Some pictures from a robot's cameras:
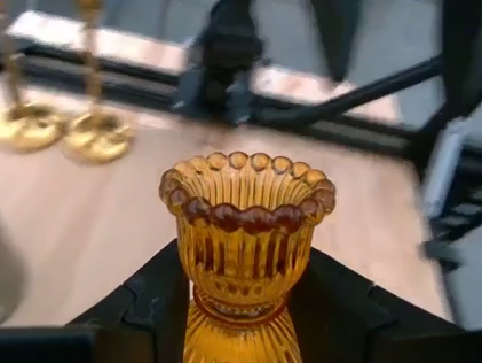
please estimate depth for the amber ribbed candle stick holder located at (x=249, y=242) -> 72 mm.
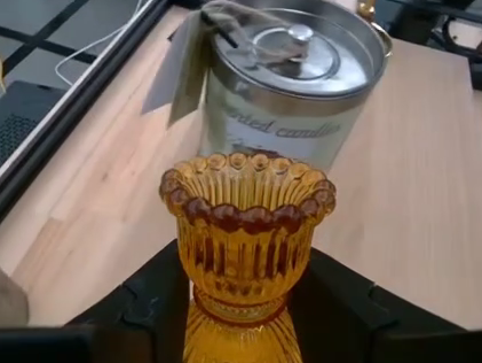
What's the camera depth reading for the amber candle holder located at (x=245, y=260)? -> 73 mm.
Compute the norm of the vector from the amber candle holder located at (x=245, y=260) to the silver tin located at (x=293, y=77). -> 99 mm.
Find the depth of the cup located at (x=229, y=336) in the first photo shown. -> 88 mm.
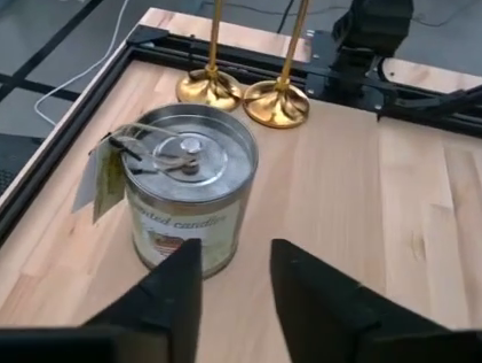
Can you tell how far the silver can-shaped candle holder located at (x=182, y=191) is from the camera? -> 190 mm.
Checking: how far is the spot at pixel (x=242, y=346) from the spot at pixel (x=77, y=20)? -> 2583 mm.
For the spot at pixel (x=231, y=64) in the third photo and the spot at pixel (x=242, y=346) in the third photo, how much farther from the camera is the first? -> 437 mm.
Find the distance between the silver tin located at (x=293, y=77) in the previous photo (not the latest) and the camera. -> 152 mm.
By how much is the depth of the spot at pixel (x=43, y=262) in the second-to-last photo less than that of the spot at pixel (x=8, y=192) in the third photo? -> 107 mm.
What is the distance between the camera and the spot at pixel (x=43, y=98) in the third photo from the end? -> 576 mm.
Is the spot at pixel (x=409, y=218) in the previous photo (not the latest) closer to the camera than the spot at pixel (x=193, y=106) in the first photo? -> Yes.
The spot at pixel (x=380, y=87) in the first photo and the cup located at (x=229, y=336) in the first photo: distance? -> 572 mm.
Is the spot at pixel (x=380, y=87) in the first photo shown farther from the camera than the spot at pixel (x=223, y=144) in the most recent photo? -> Yes.
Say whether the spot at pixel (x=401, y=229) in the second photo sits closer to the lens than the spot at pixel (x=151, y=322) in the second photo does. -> No.
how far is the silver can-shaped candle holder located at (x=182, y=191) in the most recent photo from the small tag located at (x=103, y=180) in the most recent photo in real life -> 46 mm.
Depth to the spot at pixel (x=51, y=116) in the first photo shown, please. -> 352 mm.
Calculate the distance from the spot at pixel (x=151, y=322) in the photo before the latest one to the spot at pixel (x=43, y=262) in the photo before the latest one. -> 309 mm.
